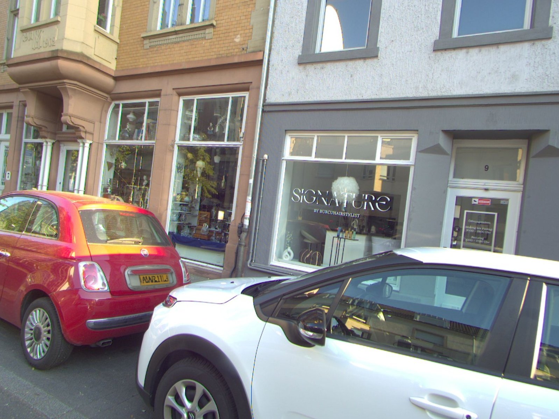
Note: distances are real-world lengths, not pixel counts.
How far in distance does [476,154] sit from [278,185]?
11.1 feet

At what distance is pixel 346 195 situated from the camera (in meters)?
6.31

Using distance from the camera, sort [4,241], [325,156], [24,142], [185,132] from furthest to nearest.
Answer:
[24,142], [185,132], [325,156], [4,241]

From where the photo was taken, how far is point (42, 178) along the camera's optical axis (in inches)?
455

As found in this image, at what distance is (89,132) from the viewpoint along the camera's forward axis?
28.6ft

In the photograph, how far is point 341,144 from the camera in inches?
253

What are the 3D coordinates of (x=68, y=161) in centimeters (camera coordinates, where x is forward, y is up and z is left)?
(992, 135, 620)

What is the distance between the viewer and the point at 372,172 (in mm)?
9566

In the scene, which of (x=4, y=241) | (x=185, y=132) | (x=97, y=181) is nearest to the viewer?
(x=4, y=241)

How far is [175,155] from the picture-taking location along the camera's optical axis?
805 centimetres

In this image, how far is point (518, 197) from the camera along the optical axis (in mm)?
5528

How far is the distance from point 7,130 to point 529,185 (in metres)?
14.8

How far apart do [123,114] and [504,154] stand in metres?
8.55

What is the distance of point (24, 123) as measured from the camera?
429 inches

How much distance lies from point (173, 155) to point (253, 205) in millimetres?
2606

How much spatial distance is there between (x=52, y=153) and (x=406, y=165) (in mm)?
9345

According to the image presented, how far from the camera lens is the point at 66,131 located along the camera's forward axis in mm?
9728

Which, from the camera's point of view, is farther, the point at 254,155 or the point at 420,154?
the point at 254,155

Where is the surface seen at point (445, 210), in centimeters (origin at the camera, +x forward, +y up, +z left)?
(556, -1, -261)

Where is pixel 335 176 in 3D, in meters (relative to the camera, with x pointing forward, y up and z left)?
(10.30, 0.94, -1.66)

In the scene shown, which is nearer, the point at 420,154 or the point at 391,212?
the point at 420,154

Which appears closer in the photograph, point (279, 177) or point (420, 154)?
point (420, 154)

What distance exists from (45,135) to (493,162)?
35.2 ft
